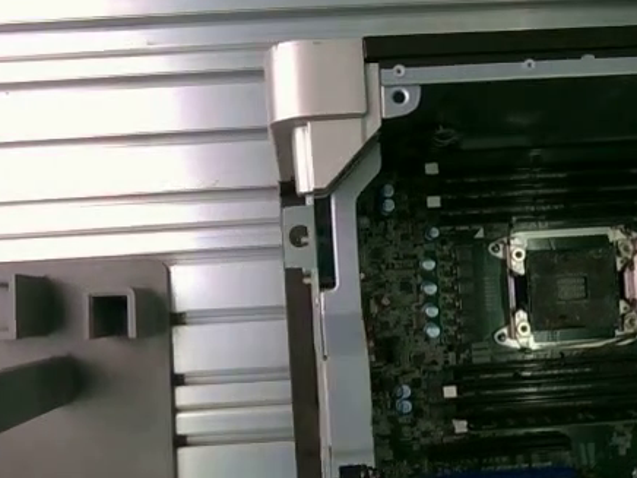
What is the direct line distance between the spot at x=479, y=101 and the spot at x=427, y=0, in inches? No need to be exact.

7 inches

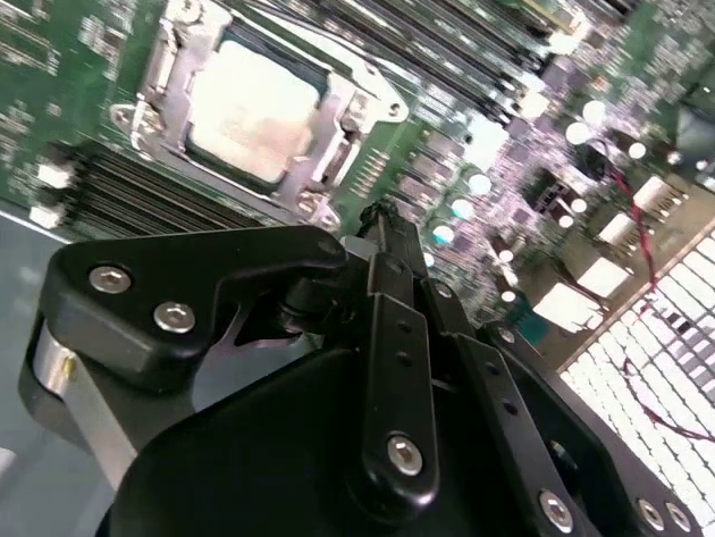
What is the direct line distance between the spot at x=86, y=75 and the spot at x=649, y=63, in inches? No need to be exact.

9 inches

